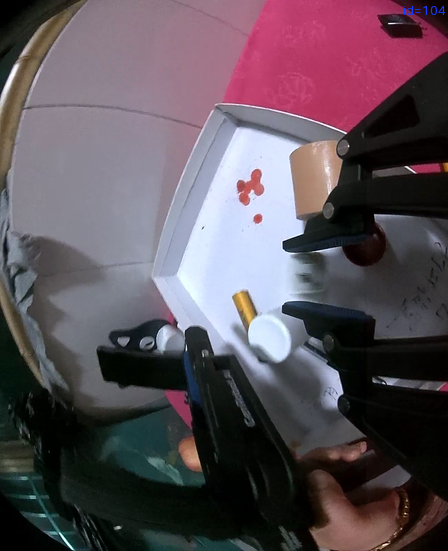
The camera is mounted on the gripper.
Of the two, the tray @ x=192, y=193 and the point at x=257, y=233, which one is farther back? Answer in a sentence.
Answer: As for the tray @ x=192, y=193 and the point at x=257, y=233, the farther away is the tray @ x=192, y=193.
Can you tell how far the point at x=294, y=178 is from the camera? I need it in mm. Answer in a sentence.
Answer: Looking through the camera, the point at x=294, y=178 is about 129mm away.
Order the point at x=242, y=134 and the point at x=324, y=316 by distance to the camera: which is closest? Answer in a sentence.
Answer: Between the point at x=242, y=134 and the point at x=324, y=316, the one more in the foreground is the point at x=324, y=316.
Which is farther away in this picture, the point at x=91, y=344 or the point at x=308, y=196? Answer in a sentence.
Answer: Of the point at x=91, y=344 and the point at x=308, y=196, the one with the larger depth is the point at x=91, y=344.
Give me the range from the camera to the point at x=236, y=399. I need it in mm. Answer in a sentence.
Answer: The camera's distance to the point at x=236, y=399 comes out to 78mm.
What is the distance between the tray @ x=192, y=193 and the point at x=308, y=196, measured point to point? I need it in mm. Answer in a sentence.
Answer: A straight line from the tray @ x=192, y=193 to the point at x=308, y=196 would be 165mm long.
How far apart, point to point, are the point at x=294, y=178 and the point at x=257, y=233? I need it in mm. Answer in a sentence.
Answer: The vector from the point at x=294, y=178 to the point at x=257, y=233 has a length of 85mm.
